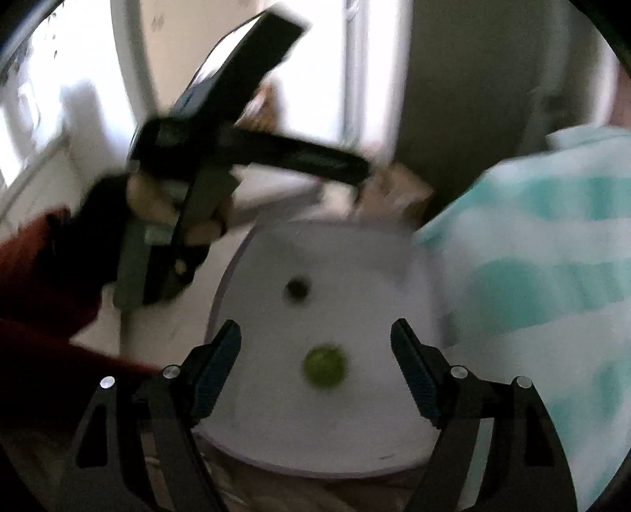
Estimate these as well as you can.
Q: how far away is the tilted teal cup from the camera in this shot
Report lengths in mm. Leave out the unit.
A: Tilted teal cup not found.
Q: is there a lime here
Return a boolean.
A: True
